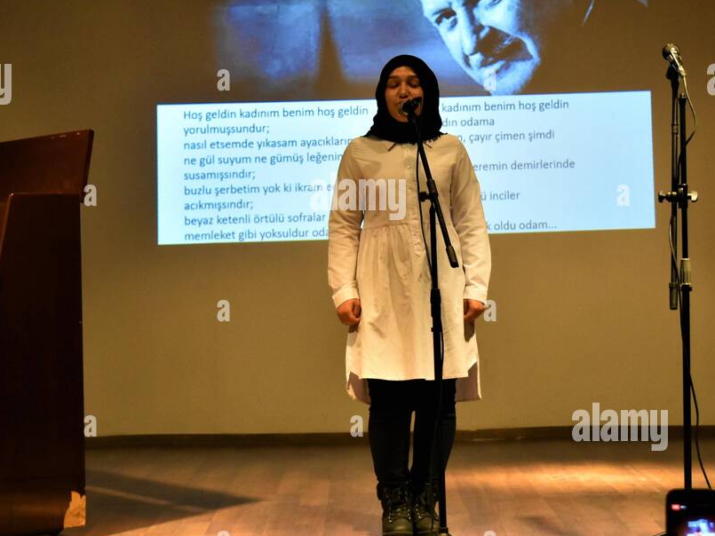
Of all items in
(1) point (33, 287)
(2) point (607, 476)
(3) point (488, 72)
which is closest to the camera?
(1) point (33, 287)

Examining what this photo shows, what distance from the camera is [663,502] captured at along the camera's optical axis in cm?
454

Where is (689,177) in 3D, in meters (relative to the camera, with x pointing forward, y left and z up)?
(6.31, -1.89, 0.52)

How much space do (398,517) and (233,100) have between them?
10.8 ft

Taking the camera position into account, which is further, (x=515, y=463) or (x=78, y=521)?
(x=515, y=463)

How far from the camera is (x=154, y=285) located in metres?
6.42

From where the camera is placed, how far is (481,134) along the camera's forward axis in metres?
6.24

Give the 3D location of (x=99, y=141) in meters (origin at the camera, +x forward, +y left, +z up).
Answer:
(6.41, 1.49, 0.73)

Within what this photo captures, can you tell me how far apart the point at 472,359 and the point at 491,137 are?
8.95ft

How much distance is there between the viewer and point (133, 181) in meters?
6.41

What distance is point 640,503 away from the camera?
4496 millimetres

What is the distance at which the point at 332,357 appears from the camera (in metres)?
6.38

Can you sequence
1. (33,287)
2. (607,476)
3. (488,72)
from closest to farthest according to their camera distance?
(33,287), (607,476), (488,72)

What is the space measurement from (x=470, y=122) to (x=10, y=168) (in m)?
2.77

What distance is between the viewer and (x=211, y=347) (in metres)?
6.40

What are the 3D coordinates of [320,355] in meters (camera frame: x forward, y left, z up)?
(6.38, 0.21, -0.50)

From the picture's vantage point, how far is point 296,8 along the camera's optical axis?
6.34 m

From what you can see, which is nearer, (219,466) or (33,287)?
(33,287)

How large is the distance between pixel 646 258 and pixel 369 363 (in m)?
3.13

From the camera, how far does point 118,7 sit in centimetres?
639

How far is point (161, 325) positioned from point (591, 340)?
2474 mm

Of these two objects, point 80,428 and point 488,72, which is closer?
point 80,428

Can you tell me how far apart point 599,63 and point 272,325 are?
2.40 meters
